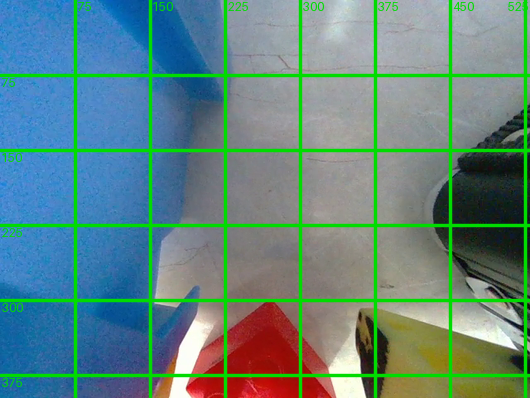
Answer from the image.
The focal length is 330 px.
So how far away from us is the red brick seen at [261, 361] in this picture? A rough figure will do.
Estimated at 9 centimeters.

